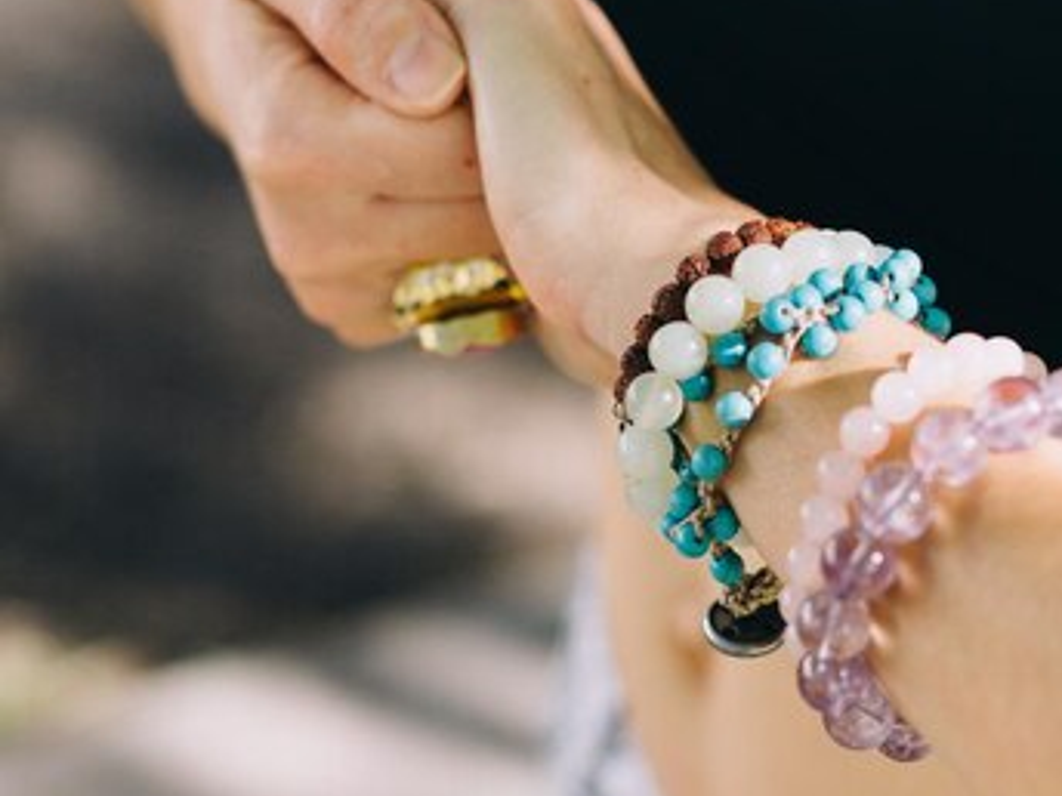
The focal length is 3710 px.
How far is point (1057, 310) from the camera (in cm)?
60.1
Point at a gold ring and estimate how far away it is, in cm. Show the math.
Pixel: (461, 303)
Opposite edges: (393, 300), (529, 306)
Apparent size = √((529 − 393)² + (306 − 300)²) = 136 px
Real size ≈ 2.3 cm
Depth = focal length × real size ÷ apparent size = 3710 × 2.3 ÷ 136 = 62.7 cm
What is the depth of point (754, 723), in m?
0.664
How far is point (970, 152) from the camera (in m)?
0.598
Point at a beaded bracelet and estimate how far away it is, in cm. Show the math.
Pixel: (760, 344)
Opposite edges: (705, 634), (810, 229)
Apparent size = √((810 − 705)² + (634 − 229)²) = 418 px
Real size ≈ 6.0 cm
Depth = focal length × real size ÷ apparent size = 3710 × 6.0 ÷ 418 = 53.3 cm
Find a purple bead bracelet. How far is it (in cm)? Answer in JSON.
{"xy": [912, 516], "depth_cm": 50.0}
